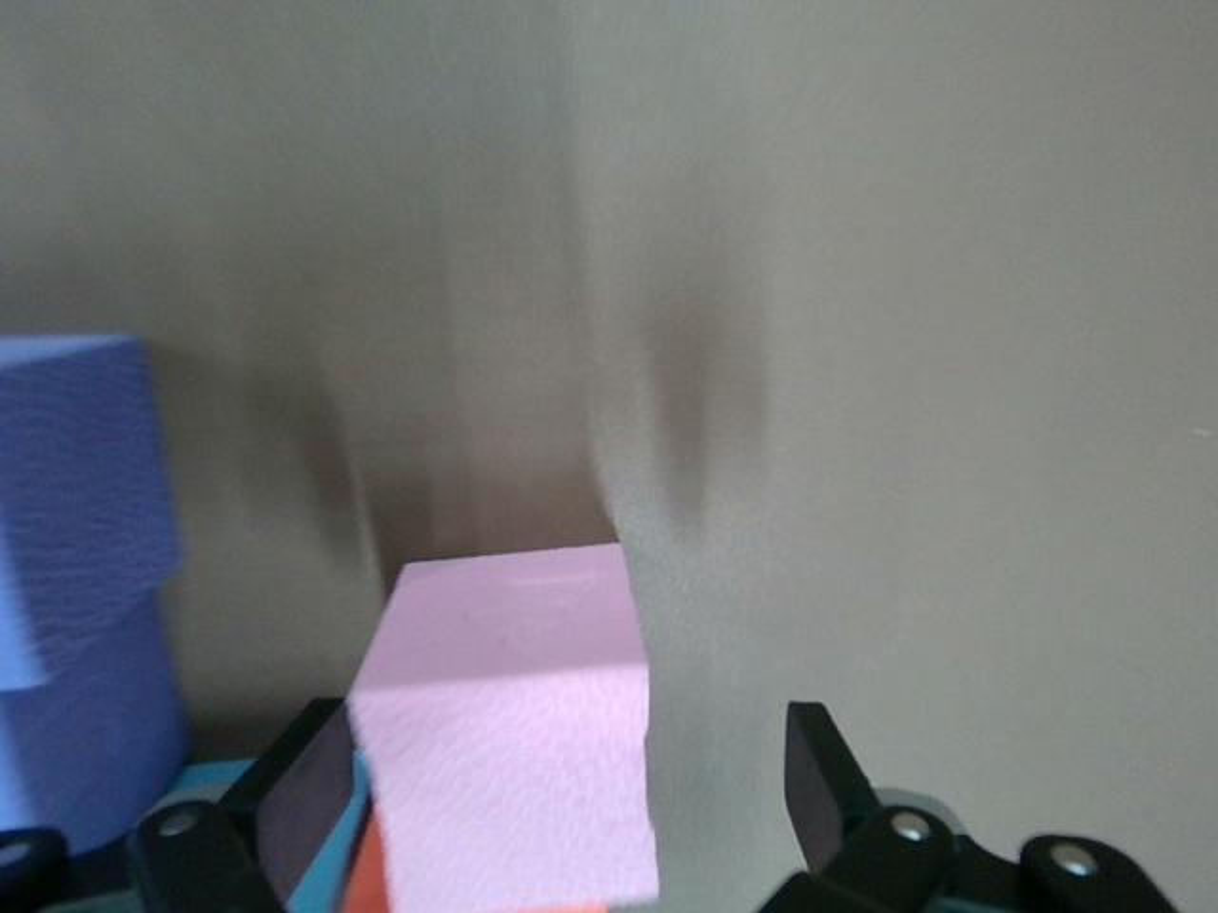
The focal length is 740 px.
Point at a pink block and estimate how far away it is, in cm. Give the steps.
Position in the image: (501, 689)
Endpoints: (361, 741), (646, 722)
Apparent span = sqrt((646 - 361)^2 + (741 - 722)^2) = 286 px
True span: about 5.3 cm
Depth = focal length * true span / apparent span = 740 * 5.3 / 286 = 13.7 cm
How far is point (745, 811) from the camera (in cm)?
23.3
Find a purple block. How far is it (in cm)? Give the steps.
Position in the image: (86, 508)
Endpoints: (89, 337), (89, 647)
Apparent span = 647 - 337 = 310 px
True span: about 6.7 cm
Depth = focal length * true span / apparent span = 740 * 6.7 / 310 = 16.0 cm
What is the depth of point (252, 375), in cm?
18.0
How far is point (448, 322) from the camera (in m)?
0.180
